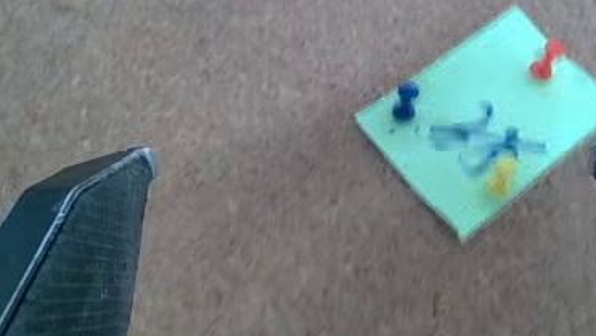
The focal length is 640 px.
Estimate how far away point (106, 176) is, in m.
0.08
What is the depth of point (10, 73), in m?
0.22
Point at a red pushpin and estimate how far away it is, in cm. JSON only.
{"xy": [542, 69], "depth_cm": 21.3}
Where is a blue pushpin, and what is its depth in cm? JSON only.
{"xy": [408, 92], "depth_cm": 20.4}
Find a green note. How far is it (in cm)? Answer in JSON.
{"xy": [563, 110], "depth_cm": 20.7}
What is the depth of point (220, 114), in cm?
21.0
